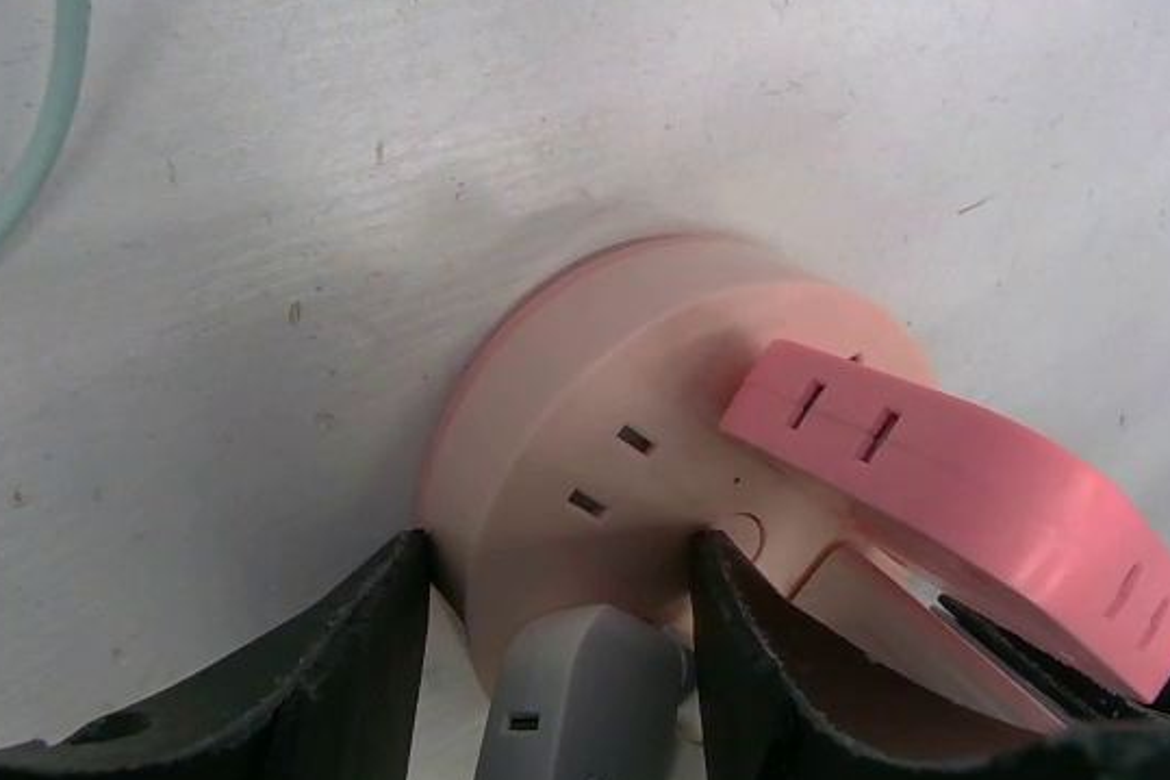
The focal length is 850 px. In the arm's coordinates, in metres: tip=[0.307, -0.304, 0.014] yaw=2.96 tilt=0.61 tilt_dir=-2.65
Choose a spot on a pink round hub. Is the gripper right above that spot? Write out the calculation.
Pink round hub: at (617, 370)
Going straight down, the gripper lands at: (562, 537)
Error right in the picture ≈ 0.005 m
Error up in the picture ≈ 0.035 m
Picture right, in the arm's axes = (cos(yaw), sin(yaw)) = (cos(2.96), sin(2.96)) = (-0.984, 0.181)
Picture up, in the arm's axes = (-sin(yaw), cos(yaw)) = (-0.181, -0.984)
Move = error right * picture right + error up * picture up = 0.005 * (-0.984, 0.181) + 0.035 * (-0.181, -0.984) = (-0.011, -0.034) m
Target = tip + move = (0.307, -0.304) + (-0.011, -0.034) = (0.296, -0.338) m
Length of the move = sqrt((-0.011)^2 + (-0.034)^2) = 0.036 m
Lined up (within 0.02 m)? 0.036 >= 0.02, so no
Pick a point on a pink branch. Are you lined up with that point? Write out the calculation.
Pink branch: at (964, 500)
Going straight down, the gripper lands at: (562, 537)
Error right in the picture ≈ 0.022 m
Error up in the picture ≈ 0.035 m
Picture right, in the arm's axes = (cos(yaw), sin(yaw)) = (cos(2.96), sin(2.96)) = (-0.984, 0.181)
Picture up, in the arm's axes = (-sin(yaw), cos(yaw)) = (-0.181, -0.984)
Move = error right * picture right + error up * picture up = 0.022 * (-0.984, 0.181) + 0.035 * (-0.181, -0.984) = (-0.028, -0.030) m
Target = tip + move = (0.307, -0.304) + (-0.028, -0.030) = (0.279, -0.334) m
Length of the move = sqrt((-0.028)^2 + (-0.030)^2) = 0.041 m
Lined up (within 0.02 m)? 0.041 >= 0.02, so no
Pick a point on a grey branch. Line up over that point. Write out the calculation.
Grey branch: at (563, 761)
Going straight down, the gripper lands at: (562, 537)
Error right in the picture ≈ -0.020 m
Error up in the picture ≈ -0.003 m
Picture right, in the arm's axes = (cos(yaw), sin(yaw)) = (cos(2.96), sin(2.96)) = (-0.984, 0.181)
Picture up, in the arm's axes = (-sin(yaw), cos(yaw)) = (-0.181, -0.984)
Move = error right * picture right + error up * picture up = -0.020 * (-0.984, 0.181) + (-0.003) * (-0.181, -0.984) = (0.020, -0.001) m
Target = tip + move = (0.307, -0.304) + (0.020, -0.001) = (0.327, -0.305) m
Length of the move = sqrt(0.020^2 + (-0.001)^2) = 0.02002 m
Already lined up (within 0.02 m)? 0.02002 >= 0.02, so no
